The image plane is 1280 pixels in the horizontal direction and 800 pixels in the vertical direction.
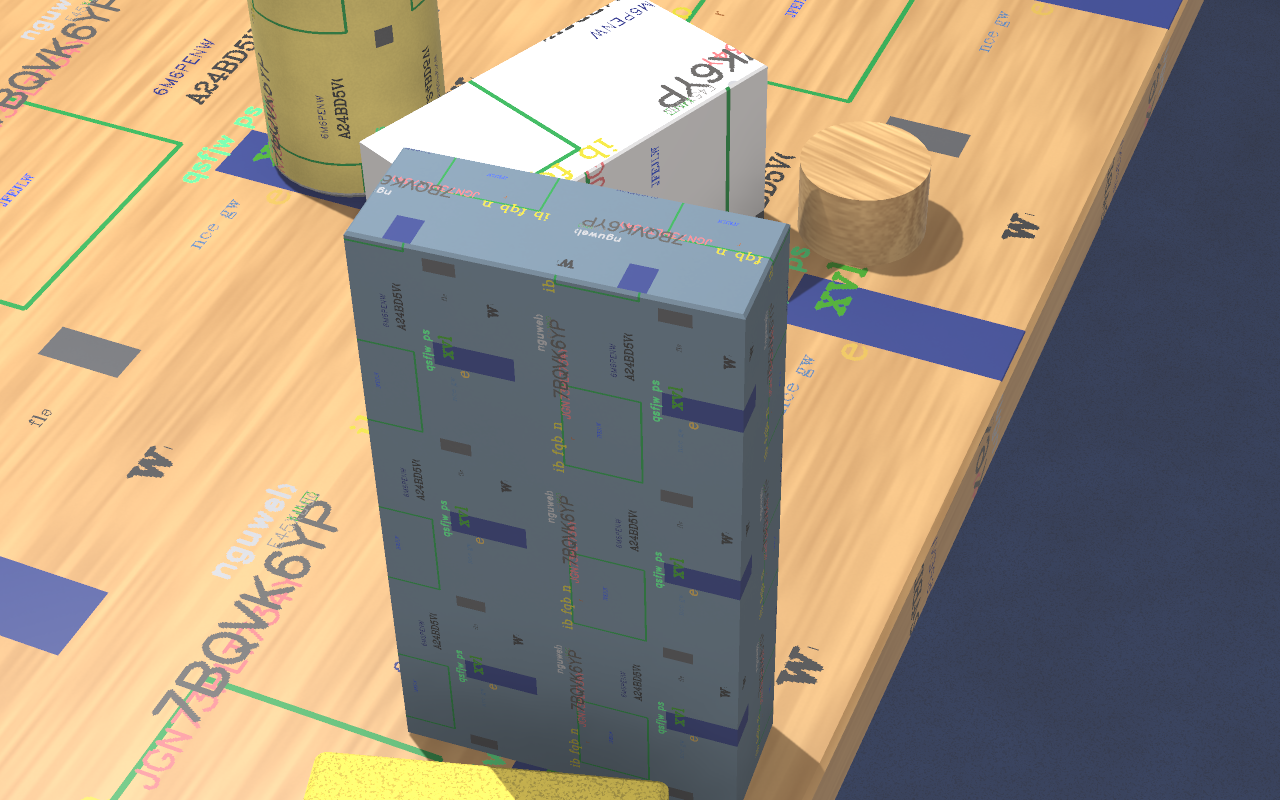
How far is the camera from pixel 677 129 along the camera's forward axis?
0.76 meters

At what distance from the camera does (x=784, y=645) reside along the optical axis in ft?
2.27

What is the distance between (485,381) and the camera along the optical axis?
56.3 cm

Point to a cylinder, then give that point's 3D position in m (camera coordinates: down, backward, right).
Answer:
(863, 193), at (-0.070, -0.803, 0.076)

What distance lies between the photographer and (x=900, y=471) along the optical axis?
74.5cm

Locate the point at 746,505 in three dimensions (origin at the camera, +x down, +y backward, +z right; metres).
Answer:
(0.025, -0.568, 0.026)

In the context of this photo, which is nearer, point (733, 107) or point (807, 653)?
point (807, 653)

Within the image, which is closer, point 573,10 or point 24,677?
point 24,677

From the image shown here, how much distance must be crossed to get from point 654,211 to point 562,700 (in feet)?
0.51

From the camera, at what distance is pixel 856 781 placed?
4.956 feet

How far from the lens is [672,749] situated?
2.082 ft

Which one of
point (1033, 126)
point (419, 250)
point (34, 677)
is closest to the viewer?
point (419, 250)

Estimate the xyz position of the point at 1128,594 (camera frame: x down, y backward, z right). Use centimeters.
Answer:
(13.4, -162.5, 33.7)

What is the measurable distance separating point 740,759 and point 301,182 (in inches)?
12.46

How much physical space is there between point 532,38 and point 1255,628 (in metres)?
0.87

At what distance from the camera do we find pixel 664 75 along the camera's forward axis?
778mm

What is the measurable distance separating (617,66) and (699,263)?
0.26 m

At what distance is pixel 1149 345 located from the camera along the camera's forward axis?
71.39 inches
